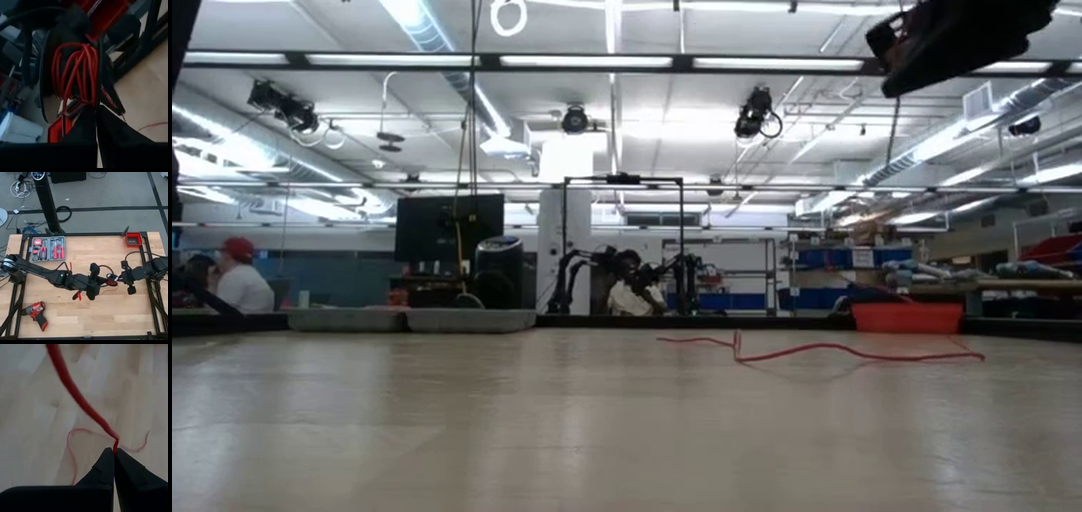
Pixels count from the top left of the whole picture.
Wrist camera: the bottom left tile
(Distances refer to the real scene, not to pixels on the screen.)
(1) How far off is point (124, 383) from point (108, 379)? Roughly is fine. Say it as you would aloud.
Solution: Four centimetres.
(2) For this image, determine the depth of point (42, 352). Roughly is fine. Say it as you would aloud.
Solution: Forty centimetres.
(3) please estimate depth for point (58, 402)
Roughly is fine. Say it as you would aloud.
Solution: Thirty-four centimetres.
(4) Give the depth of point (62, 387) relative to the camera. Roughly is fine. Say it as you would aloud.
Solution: Thirty-six centimetres.
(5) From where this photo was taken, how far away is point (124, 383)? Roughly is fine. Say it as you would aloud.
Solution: Thirty-nine centimetres.
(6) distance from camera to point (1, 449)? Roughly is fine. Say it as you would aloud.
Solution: Twenty-seven centimetres.
